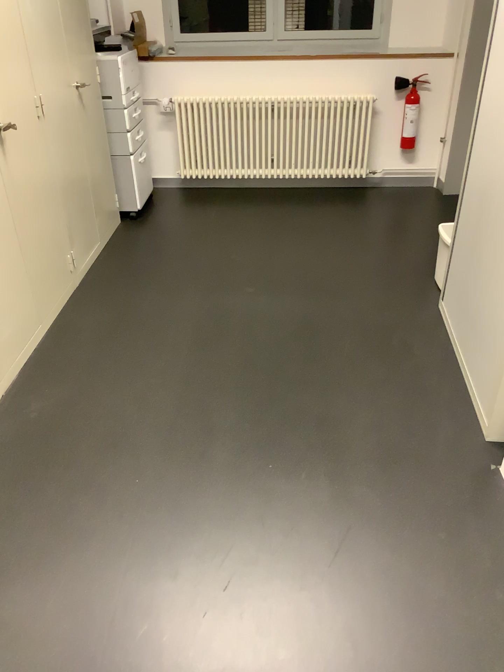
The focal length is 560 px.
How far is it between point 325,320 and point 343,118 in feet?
6.92

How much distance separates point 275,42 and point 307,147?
105 centimetres

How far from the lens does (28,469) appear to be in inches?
76.6

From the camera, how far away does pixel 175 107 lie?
418 centimetres

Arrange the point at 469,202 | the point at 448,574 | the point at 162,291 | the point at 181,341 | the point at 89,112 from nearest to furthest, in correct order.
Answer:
the point at 448,574 → the point at 469,202 → the point at 181,341 → the point at 162,291 → the point at 89,112

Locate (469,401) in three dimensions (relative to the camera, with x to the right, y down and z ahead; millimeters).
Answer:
(867, 289, 2209)

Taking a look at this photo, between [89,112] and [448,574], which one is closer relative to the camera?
[448,574]

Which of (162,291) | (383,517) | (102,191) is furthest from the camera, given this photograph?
(102,191)

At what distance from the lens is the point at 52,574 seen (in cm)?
160

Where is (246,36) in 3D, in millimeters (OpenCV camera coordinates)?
(-35, -2437, 4656)

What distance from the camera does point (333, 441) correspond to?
205 cm

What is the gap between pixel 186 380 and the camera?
237 cm

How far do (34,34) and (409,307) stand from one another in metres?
2.18

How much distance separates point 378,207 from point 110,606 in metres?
3.35

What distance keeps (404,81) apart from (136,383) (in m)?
3.15

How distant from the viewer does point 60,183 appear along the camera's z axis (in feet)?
9.29

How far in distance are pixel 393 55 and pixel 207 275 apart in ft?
7.87

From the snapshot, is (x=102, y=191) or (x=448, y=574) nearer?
(x=448, y=574)

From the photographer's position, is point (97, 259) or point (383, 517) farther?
point (97, 259)

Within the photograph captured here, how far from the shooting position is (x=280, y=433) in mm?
2090

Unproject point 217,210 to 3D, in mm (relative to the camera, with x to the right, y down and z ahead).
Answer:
(-244, -878, 4125)

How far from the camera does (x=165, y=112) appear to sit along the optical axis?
4289 millimetres

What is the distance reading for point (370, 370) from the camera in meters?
2.41
